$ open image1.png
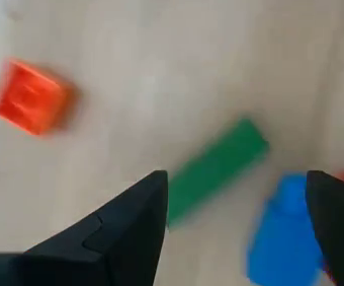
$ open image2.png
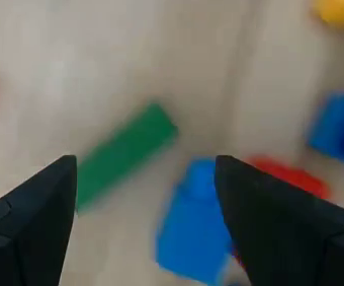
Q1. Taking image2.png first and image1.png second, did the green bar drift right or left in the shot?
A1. Right

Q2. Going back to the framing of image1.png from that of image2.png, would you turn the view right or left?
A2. Left

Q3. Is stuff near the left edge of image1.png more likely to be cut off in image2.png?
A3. Yes

